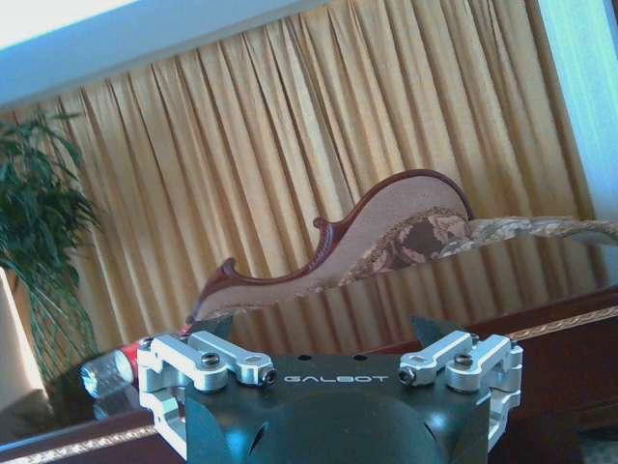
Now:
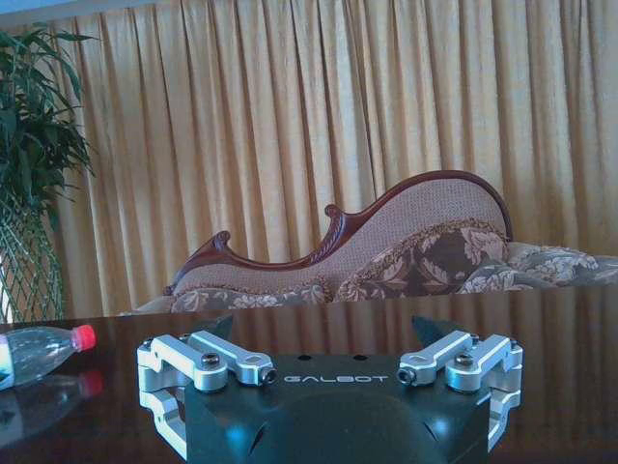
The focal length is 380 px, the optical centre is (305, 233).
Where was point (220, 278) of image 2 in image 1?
[236, 298]
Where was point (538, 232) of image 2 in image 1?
[496, 207]
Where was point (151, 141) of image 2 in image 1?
[145, 192]
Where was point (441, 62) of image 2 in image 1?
[386, 79]
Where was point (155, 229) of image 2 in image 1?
[163, 269]
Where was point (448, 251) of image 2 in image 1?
[421, 237]
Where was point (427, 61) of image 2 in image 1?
[374, 80]
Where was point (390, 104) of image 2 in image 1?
[350, 122]
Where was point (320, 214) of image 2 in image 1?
[308, 227]
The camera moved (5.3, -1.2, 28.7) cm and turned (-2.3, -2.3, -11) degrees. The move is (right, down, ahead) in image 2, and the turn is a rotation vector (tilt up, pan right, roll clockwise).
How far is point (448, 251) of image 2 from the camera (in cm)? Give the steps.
Match in image 1: (421, 237)
Lens distortion: small
With the camera's turn undone = (421, 237) rotated by (2.3, 2.3, 11) degrees = (436, 246)
Parallax in x = 436 - 448 = -12 px
Pixels from centre = 436 - 305 = 131 px
Depth = (focal length * move right - pixels from centre * move ahead) / parallax = (380 * 5.3 - 131 * 28.7) / (-12) = (2014 - 3759.7) / (-12) = -1745.7 / (-12) = 145.5 cm
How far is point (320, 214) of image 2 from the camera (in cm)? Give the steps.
Match in image 1: (308, 227)
Lens distortion: small
With the camera's turn undone = (308, 227) rotated by (2.3, 2.3, 11) degrees = (326, 214)
Parallax in x = 326 - 320 = 6 px, too small to triangulate
Depth ≈ 233.5 cm
